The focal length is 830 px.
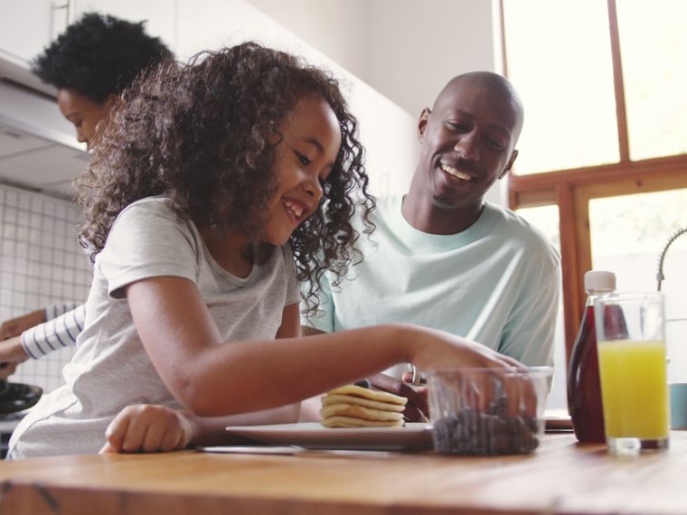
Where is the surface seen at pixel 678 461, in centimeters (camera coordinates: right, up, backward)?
(25, -15, -62)

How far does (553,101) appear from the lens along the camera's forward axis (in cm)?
430

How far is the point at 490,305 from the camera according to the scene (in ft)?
5.70

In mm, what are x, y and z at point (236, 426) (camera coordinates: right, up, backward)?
(-127, -200, -976)

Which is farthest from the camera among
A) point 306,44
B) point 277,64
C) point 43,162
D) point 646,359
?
point 306,44

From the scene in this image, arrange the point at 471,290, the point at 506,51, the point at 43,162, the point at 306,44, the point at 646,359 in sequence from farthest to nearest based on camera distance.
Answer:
1. the point at 506,51
2. the point at 306,44
3. the point at 43,162
4. the point at 471,290
5. the point at 646,359

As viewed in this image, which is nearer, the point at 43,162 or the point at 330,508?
the point at 330,508

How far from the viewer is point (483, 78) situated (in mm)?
1803

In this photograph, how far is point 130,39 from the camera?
2.23 m

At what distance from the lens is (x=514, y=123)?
1.81m

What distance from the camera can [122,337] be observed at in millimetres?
986

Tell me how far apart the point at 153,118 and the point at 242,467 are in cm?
76

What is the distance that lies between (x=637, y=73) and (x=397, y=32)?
4.28ft

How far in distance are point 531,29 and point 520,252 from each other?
2984mm

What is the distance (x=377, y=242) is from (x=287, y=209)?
2.20 feet

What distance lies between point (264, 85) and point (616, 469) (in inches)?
30.3

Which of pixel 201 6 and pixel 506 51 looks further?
pixel 506 51

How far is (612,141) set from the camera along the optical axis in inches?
163

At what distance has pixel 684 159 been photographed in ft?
12.9

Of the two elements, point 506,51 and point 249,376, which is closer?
point 249,376

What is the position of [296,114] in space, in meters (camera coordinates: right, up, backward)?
(-0.06, 0.20, -1.15)

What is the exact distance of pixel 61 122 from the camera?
2.36 meters

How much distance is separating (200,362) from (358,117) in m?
2.95
